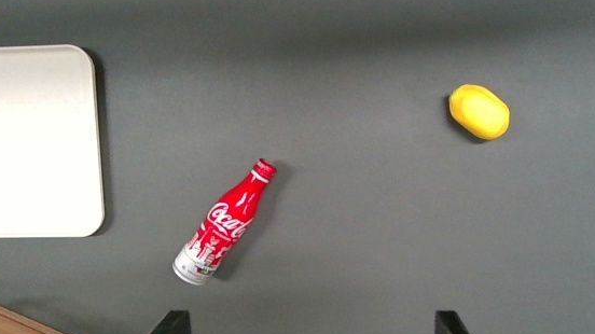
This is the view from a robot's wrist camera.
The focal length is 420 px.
[INFO] estimated width of the red cola bottle at column 224, row 224: 52 millimeters.
[INFO] true length of the red cola bottle at column 224, row 224: 196 millimeters.
[INFO] dist the pale rectangular tray at column 39, row 143 to the red cola bottle at column 224, row 224: 310 millimeters.
